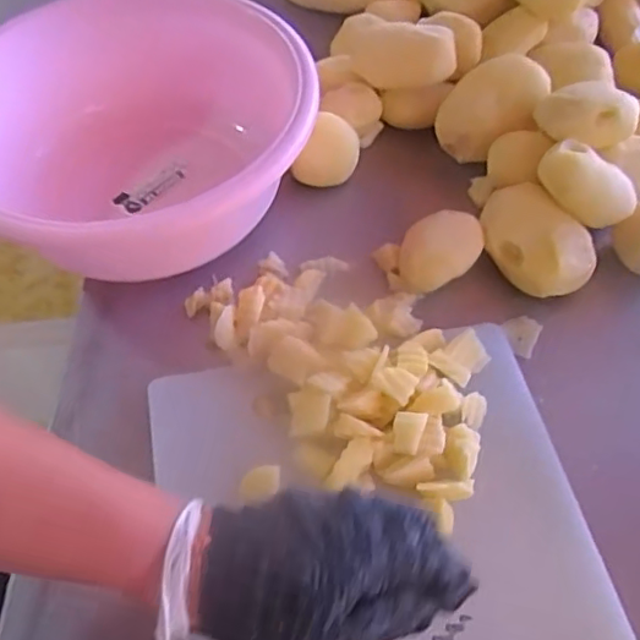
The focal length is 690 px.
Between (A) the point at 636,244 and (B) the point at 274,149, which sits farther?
(A) the point at 636,244

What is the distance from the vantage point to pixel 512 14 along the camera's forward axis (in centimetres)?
64.1

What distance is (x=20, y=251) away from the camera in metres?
1.103

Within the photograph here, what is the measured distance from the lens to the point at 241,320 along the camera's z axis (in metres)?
0.494

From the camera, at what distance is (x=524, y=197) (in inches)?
20.64

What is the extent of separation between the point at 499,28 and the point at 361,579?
1.792ft

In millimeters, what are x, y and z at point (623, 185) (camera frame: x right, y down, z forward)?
(216, -95, 501)

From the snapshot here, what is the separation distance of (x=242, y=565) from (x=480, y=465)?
201mm

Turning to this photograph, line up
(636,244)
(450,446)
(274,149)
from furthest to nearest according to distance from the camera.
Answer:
(636,244) → (274,149) → (450,446)

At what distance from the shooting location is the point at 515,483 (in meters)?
0.425

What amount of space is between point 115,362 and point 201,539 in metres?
0.248

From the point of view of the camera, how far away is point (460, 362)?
1.514 ft

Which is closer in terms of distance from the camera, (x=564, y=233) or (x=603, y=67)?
(x=564, y=233)

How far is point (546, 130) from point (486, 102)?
0.182 feet

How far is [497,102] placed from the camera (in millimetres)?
569

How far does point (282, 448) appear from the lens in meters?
0.443

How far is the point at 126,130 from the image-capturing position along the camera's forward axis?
65.8 centimetres

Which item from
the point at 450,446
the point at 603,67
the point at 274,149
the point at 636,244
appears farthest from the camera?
the point at 603,67

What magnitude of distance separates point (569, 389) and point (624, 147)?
20.3cm

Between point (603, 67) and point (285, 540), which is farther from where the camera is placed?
point (603, 67)

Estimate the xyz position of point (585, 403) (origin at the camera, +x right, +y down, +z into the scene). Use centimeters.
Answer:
(18.1, 5.7, 46.8)

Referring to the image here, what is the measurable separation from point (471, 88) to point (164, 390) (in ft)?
1.138

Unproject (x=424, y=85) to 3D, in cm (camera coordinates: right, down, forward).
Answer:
(8.7, -19.6, 59.6)
